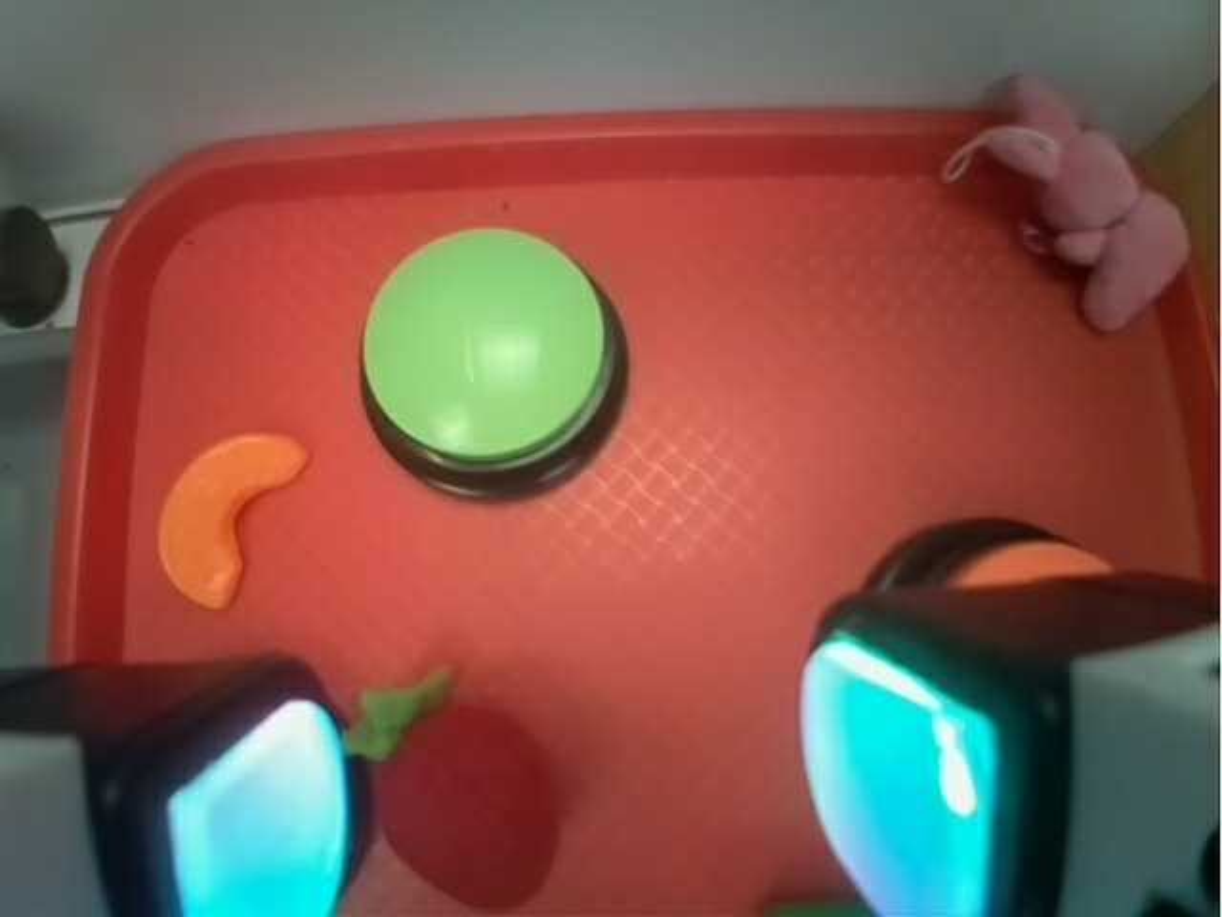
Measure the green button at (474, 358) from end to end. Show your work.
True size ≈ 7.0 cm
Endpoints: (419, 442), (551, 245)
Size in the image = √((551 − 419)² + (442 − 245)²) = 237 px
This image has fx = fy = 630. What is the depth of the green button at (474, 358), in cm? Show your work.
Distance = focal length × true size / size in the image = 630 × 7.0 / 237 = 18.6 cm
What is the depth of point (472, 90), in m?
0.210
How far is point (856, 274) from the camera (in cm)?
21.9
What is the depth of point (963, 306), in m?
0.217
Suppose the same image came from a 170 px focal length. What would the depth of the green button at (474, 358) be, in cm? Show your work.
Distance = focal length × true size / size in the image = 170 × 7.0 / 237 = 5.0 cm
